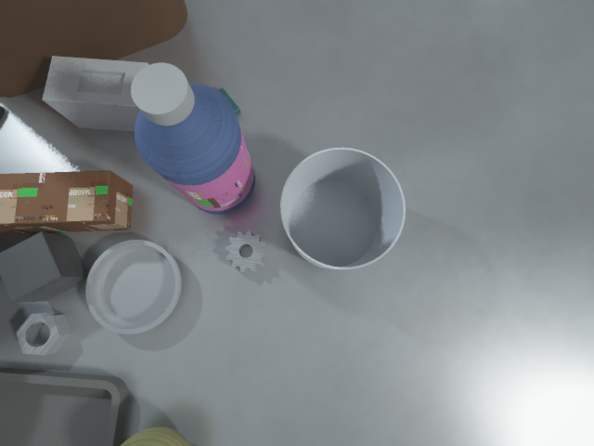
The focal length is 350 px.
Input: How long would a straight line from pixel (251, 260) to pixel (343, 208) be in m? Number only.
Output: 0.099
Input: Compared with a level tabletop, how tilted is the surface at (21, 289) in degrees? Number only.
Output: 1
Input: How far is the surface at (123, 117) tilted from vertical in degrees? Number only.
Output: 0
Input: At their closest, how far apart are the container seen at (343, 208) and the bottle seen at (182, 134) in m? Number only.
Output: 0.035
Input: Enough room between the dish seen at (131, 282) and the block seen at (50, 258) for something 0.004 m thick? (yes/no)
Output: Yes
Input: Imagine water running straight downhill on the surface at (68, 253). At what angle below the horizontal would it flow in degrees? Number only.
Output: 90
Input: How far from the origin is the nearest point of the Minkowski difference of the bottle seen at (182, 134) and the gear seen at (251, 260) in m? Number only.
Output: 0.023
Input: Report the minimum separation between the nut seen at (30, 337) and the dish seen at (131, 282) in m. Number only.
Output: 0.030
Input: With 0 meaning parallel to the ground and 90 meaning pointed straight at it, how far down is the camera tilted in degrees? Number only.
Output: 79
